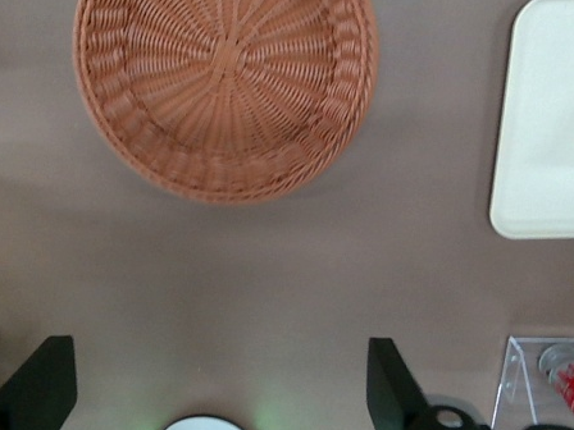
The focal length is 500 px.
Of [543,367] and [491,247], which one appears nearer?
[491,247]

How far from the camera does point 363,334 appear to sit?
0.651 metres

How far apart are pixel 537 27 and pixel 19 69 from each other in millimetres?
548

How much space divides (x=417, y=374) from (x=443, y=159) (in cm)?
29.5

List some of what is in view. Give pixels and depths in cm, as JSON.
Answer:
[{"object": "basket", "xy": [223, 64], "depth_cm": 50.4}, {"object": "tray", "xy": [566, 128], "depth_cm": 54.6}]

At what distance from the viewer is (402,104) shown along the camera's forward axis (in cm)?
53.6

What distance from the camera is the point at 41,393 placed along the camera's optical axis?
0.125 meters

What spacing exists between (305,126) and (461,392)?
42.4 centimetres

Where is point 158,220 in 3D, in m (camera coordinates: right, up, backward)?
(-0.154, -0.007, -0.589)

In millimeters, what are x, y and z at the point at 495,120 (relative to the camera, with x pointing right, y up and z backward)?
(225, 103, -543)

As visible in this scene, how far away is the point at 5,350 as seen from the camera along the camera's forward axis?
66.4 cm

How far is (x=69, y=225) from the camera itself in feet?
1.943

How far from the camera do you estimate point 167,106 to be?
523 mm

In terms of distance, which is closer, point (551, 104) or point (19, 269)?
point (551, 104)

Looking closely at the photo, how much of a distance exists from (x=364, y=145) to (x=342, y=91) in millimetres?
81

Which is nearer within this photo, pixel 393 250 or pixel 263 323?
pixel 393 250

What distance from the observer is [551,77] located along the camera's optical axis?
525 mm

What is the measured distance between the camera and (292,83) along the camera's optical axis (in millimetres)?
512
